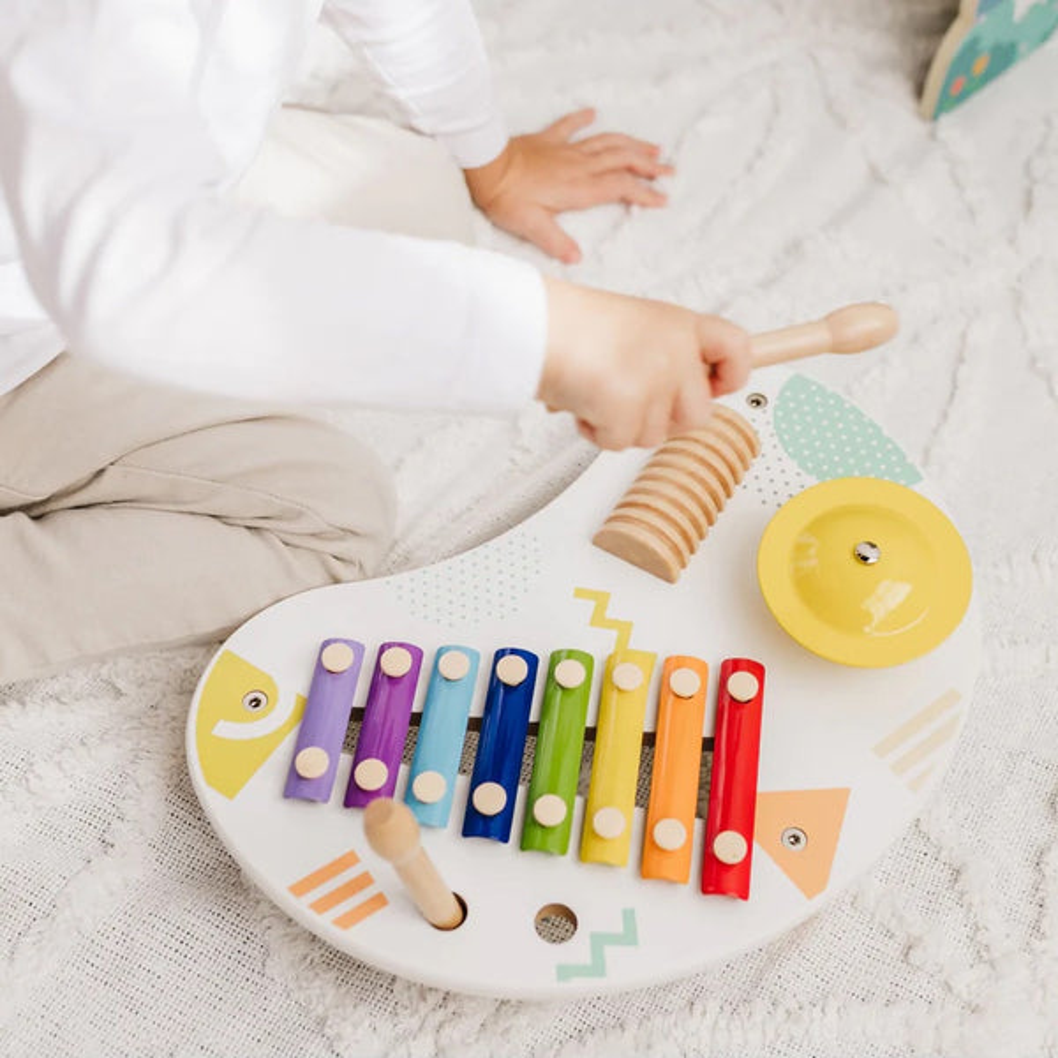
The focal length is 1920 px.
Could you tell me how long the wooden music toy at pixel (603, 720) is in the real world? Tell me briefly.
The longest measurement of the wooden music toy at pixel (603, 720) is around 0.345m.
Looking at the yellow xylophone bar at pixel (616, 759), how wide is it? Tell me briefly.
The span of the yellow xylophone bar at pixel (616, 759) from edge to edge is 0.021m.
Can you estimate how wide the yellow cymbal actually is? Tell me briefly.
In reality, the yellow cymbal is 0.099m wide.
